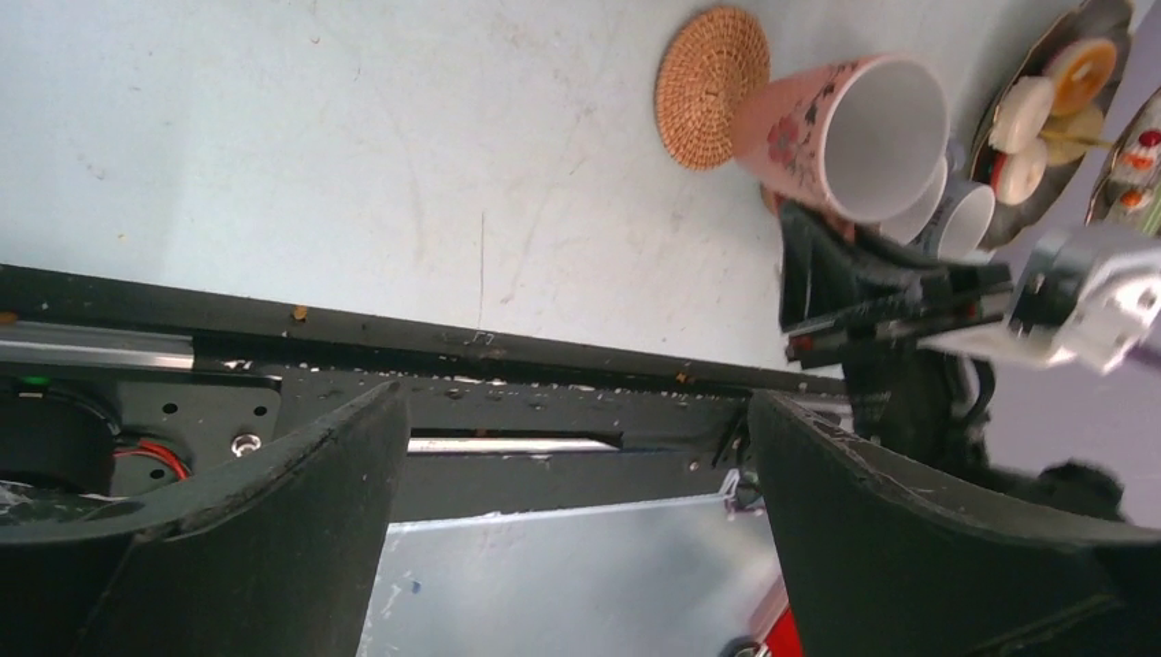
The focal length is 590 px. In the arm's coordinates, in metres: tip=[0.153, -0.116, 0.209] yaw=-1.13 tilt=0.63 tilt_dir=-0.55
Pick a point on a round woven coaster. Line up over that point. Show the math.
Round woven coaster: pixel (709, 69)
Spot straight below the gripper: (369, 183)
Gap right in the picture ≈ 0.216 m
Gap up in the picture ≈ 0.038 m
Picture right, in the arm's axes = (cos(yaw), sin(yaw)) = (cos(-1.13), sin(-1.13)) = (0.427, -0.904)
Picture up, in the arm's axes = (-sin(yaw), cos(yaw)) = (0.904, 0.427)
Move = gap right · picture right + gap up · picture up = 0.216 · (0.427, -0.904) + 0.038 · (0.904, 0.427) = (0.127, -0.179) m
Goal = tip + move = (0.153, -0.116) + (0.127, -0.179) = (0.280, -0.295) m
Distance to move = √(0.127² + (-0.179)²) = 0.219 m
Already lined up (within 0.02 m)? 0.219 ≥ 0.02, so no
